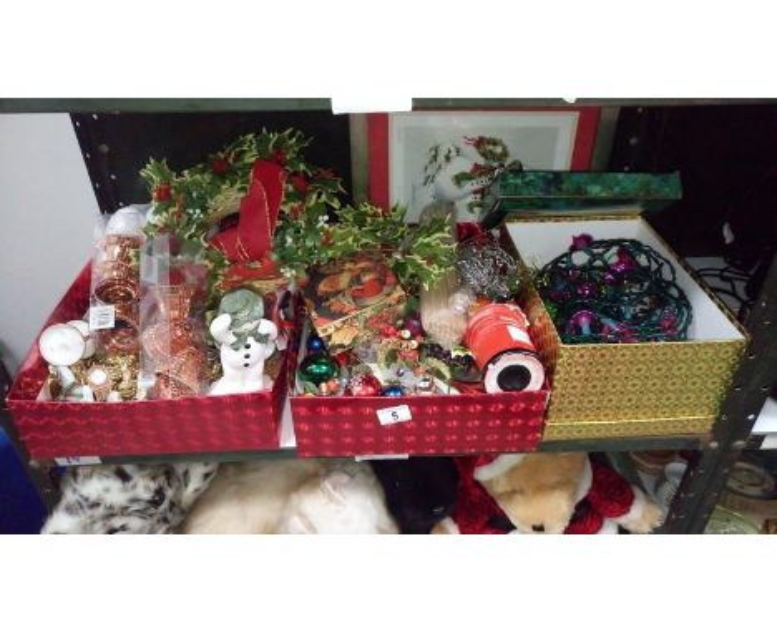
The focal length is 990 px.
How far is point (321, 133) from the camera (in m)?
1.281
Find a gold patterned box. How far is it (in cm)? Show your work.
Position in the image: (628, 367)
Edges: (520, 216), (699, 434)
Span in the image = √((699 − 520)² + (434 − 216)²) = 282 px
True span ≈ 31.6 cm
Distance from the camera = focal length × true span / span in the image = 990 × 31.6 / 282 = 110.9 cm
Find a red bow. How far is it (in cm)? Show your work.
Position in the image: (254, 219)
Edges: (236, 273), (273, 163)
Span in the image = √((273 − 236)² + (273 − 163)²) = 116 px
True span ≈ 13.3 cm
Distance from the camera = focal length × true span / span in the image = 990 × 13.3 / 116 = 113.5 cm
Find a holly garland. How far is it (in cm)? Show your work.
Position in the image: (298, 213)
Edges: (141, 173), (454, 253)
Span in the image = √((454 − 141)² + (253 − 173)²) = 323 px
True span ≈ 37.7 cm
Distance from the camera = focal length × true span / span in the image = 990 × 37.7 / 323 = 115.6 cm
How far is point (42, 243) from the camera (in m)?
1.443
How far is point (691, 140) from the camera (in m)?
1.312
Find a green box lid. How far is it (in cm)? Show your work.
Position in the image: (576, 191)
Edges: (485, 198), (681, 186)
Span in the image = √((681 − 485)² + (198 − 186)²) = 196 px
True span ≈ 24.1 cm
Distance from the camera = focal length × true span / span in the image = 990 × 24.1 / 196 = 121.7 cm
